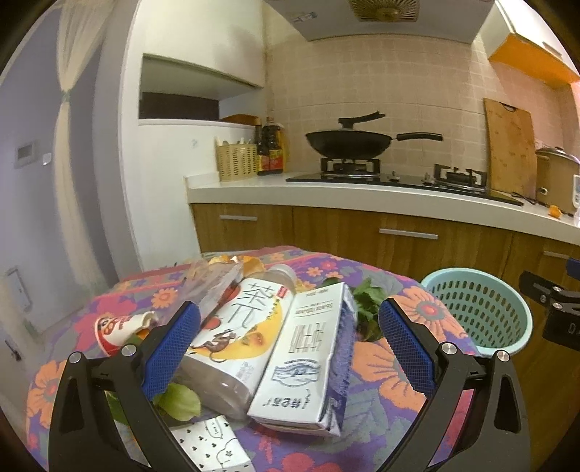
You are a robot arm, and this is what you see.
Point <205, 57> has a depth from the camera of 62.0 cm.
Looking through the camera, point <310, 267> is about 37.0 cm away.
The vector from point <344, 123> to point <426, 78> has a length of 54.4 cm.
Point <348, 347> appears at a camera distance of 16.0 cm.
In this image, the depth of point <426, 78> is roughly 67.8 cm.
